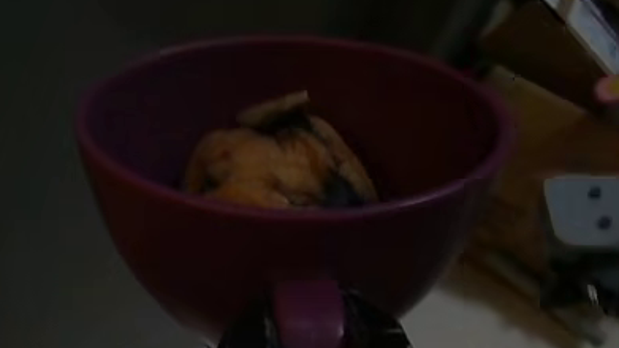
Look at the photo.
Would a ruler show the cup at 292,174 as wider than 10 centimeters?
no

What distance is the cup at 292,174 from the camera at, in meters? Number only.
0.135

